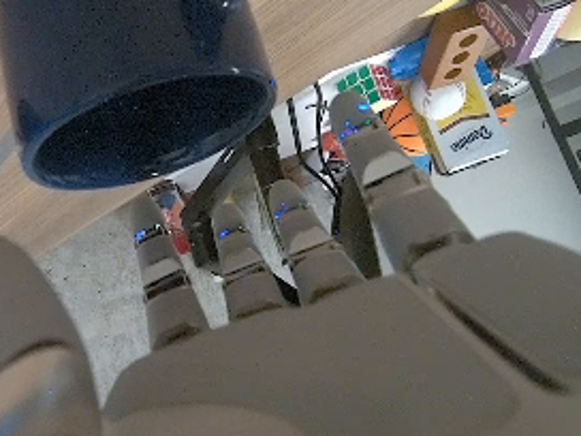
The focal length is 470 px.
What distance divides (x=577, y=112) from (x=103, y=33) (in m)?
1.929

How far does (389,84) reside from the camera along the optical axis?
74.7cm

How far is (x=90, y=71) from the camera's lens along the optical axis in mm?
104

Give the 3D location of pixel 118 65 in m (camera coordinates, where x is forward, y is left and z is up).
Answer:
(0.104, 0.040, 0.033)

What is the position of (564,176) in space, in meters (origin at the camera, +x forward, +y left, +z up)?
(2.003, -0.918, 0.145)

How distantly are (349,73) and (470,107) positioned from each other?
20.2 cm

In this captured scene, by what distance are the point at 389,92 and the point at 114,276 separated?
2.007ft

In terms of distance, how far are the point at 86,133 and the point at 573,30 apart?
738 mm

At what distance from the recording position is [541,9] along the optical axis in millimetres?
522

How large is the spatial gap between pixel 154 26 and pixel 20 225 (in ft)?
1.849

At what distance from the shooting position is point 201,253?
0.750 meters

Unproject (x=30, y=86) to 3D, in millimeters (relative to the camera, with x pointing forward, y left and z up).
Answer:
(108, 66, 31)

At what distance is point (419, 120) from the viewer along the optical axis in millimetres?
837

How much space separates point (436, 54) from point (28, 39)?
25.07 inches

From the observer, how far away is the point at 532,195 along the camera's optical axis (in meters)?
2.072

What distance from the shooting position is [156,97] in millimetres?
178

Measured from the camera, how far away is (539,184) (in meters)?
2.053

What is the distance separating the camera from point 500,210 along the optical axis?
2.128 m
